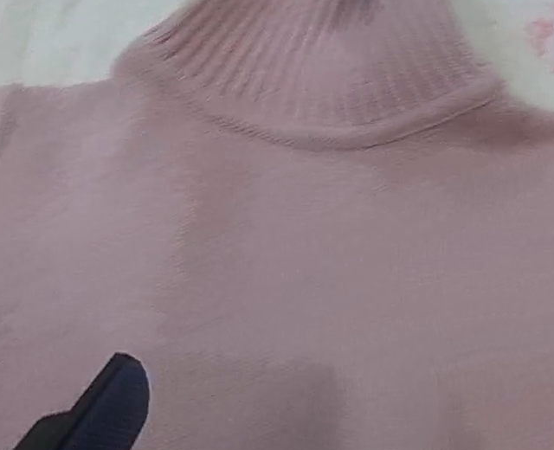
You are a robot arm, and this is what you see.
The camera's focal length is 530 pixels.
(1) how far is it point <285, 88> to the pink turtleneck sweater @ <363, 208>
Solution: 7.1 cm
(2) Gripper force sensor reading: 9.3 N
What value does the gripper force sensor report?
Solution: The gripper force sensor reports 9.3 N.
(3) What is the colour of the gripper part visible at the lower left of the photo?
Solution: Black or dark navy
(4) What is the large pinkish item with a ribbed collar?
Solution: A turtleneck sweater
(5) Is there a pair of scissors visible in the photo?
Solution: No
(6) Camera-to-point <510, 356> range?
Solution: 18.1 cm
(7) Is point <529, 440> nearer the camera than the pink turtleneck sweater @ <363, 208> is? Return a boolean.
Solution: True
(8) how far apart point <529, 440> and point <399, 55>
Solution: 17.0 cm
